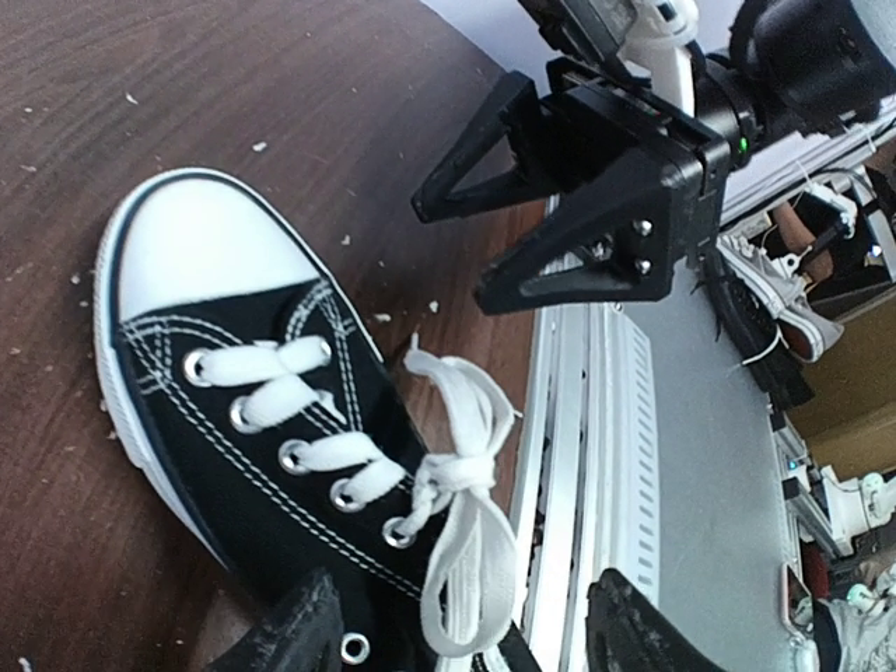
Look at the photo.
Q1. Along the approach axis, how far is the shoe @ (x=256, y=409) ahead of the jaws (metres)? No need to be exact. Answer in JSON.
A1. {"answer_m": 0.03}

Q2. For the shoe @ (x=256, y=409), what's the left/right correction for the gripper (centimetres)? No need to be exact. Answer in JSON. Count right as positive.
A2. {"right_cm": -5}

